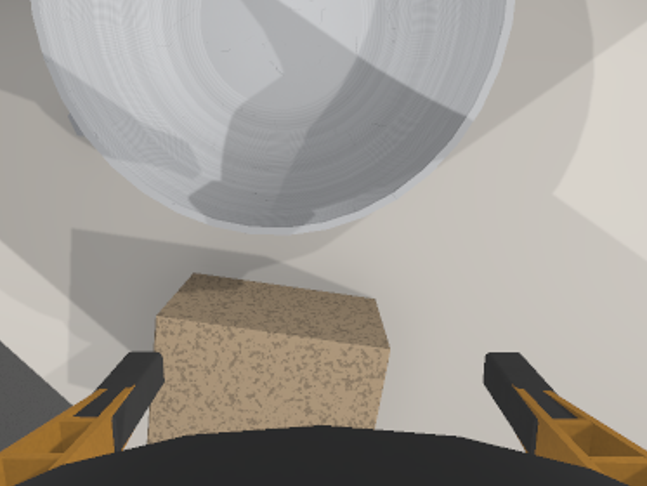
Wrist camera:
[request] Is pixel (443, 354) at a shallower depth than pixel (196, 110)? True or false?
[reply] false
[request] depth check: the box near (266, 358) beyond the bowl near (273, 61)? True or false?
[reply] false
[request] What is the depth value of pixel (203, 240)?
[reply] 263 mm
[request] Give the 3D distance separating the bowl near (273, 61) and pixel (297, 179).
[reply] 56 mm
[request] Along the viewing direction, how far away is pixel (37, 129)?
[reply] 251 mm
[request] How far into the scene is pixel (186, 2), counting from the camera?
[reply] 235 mm
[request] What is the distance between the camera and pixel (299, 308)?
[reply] 238 mm
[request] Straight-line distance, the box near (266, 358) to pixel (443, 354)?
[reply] 111 mm
